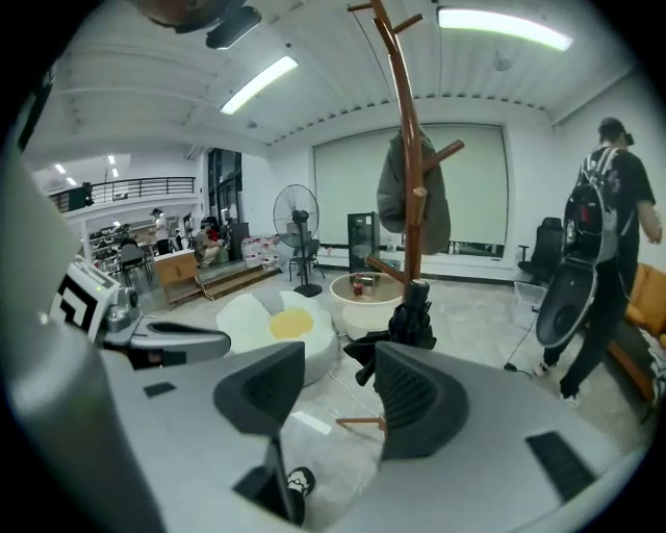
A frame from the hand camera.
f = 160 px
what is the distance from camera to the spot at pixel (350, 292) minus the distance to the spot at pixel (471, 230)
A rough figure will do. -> -0.9 meters.
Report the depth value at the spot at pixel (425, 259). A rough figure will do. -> 2.4 meters.
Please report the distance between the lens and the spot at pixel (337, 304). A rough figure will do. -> 1.1 meters.
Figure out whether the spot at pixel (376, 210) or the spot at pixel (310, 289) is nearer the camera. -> The spot at pixel (310, 289).
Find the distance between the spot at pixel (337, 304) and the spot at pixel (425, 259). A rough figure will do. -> 1.9 meters.
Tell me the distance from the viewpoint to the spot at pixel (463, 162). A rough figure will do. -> 1.8 meters.
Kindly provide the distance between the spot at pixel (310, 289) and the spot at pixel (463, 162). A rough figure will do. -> 3.1 meters.
